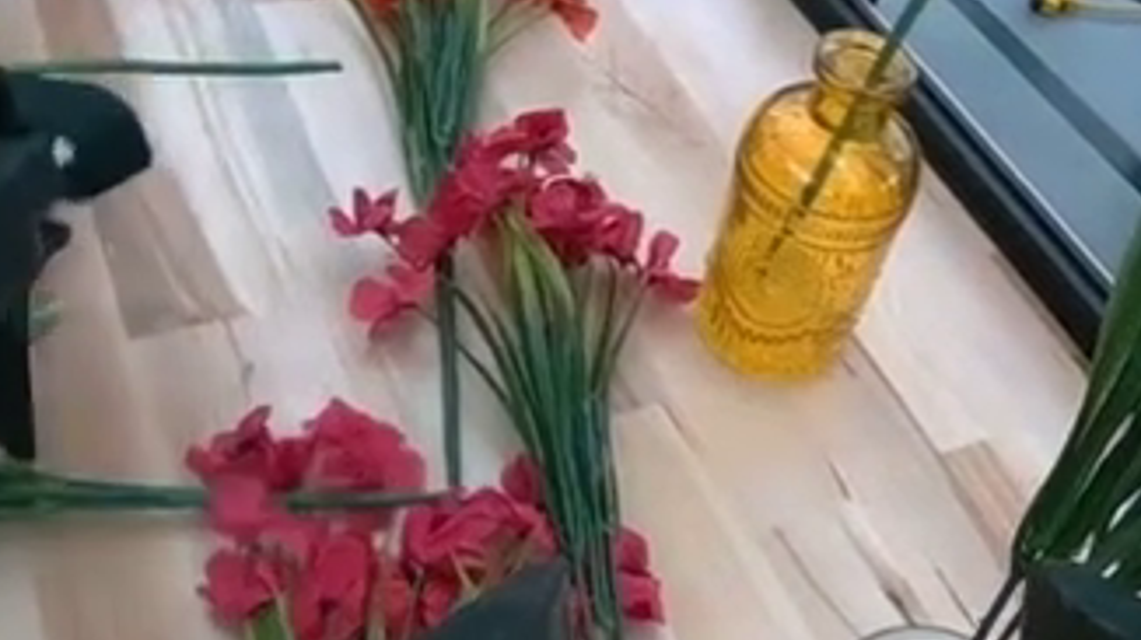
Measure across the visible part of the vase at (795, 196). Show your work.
Actual size ≈ 6.0 cm
Opposite edges: (735, 169), (890, 241)
Apparent size = √((890 − 735)² + (241 − 169)²) = 171 px
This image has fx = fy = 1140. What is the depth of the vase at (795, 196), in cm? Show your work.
Depth = focal length × actual size / apparent size = 1140 × 6.0 / 171 = 40.0 cm
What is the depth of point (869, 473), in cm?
42.8
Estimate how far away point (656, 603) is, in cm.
36.0
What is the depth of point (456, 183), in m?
0.423
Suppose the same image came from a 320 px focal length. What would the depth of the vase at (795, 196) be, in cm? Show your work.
Depth = focal length × actual size / apparent size = 320 × 6.0 / 171 = 11.2 cm
